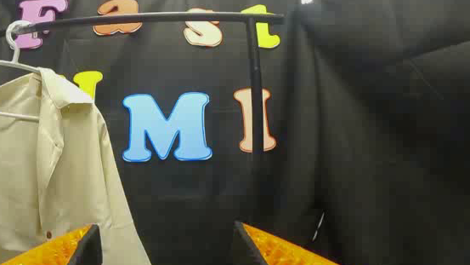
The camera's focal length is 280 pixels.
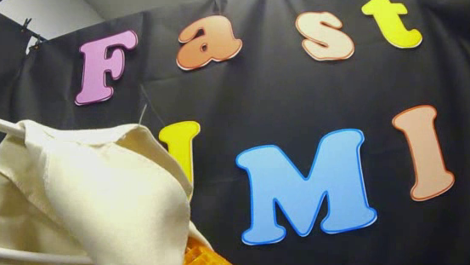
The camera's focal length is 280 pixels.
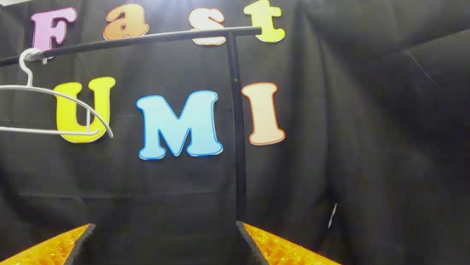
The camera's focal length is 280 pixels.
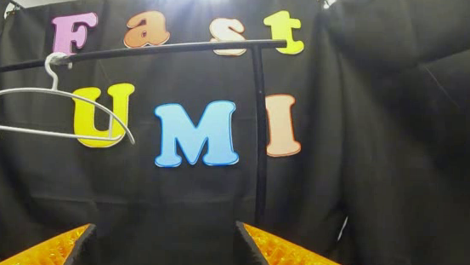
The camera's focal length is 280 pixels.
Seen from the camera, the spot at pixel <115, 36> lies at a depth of 1152 millimeters.
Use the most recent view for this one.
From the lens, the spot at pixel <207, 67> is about 1158 millimeters away.
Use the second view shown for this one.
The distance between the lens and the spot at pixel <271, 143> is 694 millimeters.
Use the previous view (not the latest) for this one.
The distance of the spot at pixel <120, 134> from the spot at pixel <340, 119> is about 883 millimeters.
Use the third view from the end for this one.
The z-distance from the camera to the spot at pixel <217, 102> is 770 millimeters.
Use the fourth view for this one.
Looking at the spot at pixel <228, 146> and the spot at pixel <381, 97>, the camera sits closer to the spot at pixel <381, 97>.
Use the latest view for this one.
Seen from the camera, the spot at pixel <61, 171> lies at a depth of 964 millimeters.
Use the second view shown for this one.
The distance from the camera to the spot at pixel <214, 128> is 737 millimeters.
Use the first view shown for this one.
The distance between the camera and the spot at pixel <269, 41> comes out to 1170 millimeters.
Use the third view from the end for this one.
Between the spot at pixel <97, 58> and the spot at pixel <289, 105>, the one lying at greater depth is the spot at pixel <97, 58>.
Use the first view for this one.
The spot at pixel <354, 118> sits 929 millimeters from the camera.
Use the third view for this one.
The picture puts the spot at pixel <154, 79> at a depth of 1087 millimeters.
